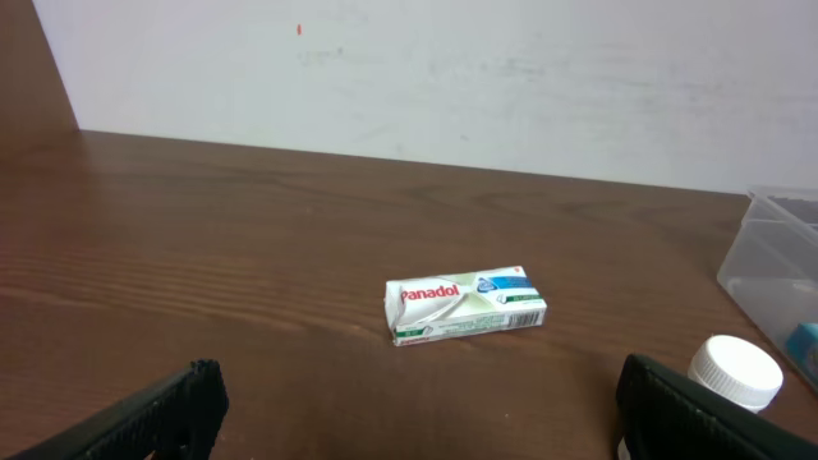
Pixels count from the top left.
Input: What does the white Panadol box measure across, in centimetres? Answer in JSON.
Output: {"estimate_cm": 4.9}
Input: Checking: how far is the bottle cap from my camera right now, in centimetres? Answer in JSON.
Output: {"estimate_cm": 17.5}
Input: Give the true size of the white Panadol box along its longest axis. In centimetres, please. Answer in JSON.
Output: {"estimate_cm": 12.2}
